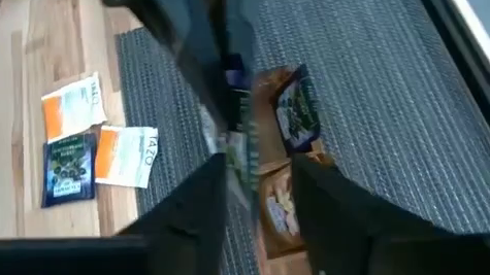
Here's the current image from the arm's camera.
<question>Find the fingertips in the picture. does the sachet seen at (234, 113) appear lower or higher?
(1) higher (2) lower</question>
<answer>1</answer>
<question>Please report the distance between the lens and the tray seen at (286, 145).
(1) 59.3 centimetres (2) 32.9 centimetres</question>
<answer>2</answer>
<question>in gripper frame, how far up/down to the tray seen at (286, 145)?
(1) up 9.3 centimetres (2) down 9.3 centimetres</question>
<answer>2</answer>
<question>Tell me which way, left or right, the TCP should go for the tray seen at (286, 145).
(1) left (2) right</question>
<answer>2</answer>
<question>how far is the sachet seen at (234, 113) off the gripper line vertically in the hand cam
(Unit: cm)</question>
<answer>Up 1.1 centimetres</answer>
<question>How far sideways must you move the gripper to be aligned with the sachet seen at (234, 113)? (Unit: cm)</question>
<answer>Left 0.9 centimetres</answer>
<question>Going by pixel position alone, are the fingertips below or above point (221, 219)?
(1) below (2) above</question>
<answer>2</answer>
